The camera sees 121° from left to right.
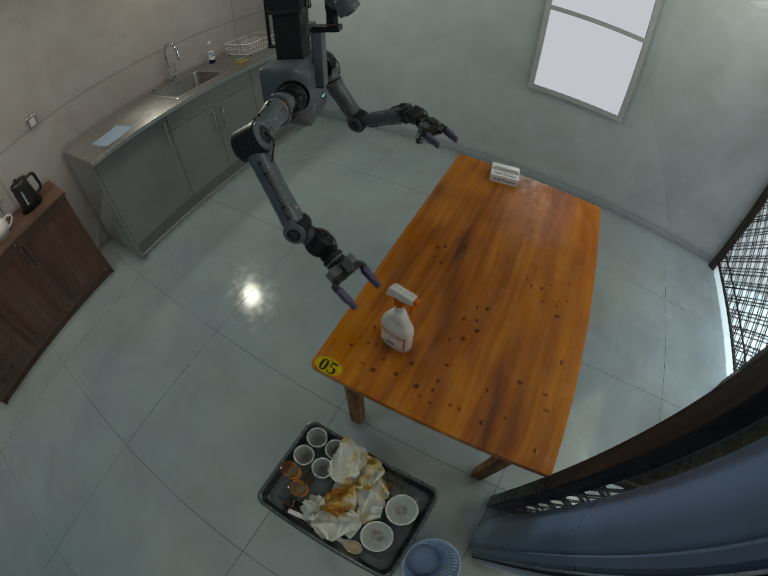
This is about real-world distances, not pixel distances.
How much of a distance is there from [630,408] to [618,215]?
72.19 inches

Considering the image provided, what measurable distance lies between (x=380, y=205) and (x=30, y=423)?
9.851 feet

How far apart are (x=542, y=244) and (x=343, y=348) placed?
3.030 ft

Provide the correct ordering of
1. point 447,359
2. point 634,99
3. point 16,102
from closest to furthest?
point 447,359, point 16,102, point 634,99

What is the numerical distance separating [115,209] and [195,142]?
2.578 feet

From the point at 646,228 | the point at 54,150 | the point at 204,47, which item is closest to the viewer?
the point at 54,150

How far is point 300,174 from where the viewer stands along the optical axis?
2917 millimetres

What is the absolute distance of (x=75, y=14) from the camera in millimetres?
1293

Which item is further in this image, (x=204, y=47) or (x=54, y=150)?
(x=204, y=47)

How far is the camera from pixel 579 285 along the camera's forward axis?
1295mm

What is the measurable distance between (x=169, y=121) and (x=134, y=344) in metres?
1.501

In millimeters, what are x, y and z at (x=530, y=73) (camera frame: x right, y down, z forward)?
(1128, -1651, 2317)

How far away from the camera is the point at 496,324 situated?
46.61 inches

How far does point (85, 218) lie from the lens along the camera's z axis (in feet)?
7.065

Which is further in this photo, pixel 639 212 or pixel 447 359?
pixel 639 212

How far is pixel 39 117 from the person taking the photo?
145.7cm

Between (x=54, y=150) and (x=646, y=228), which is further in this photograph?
(x=646, y=228)

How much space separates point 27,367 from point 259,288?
1922 mm

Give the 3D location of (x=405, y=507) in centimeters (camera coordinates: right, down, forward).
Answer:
(6.9, 70.7, 102.9)

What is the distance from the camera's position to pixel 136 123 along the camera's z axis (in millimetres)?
1846

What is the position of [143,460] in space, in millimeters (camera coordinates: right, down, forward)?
(-1269, 910, 1483)

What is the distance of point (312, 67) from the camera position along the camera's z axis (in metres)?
1.195

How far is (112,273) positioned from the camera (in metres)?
2.238
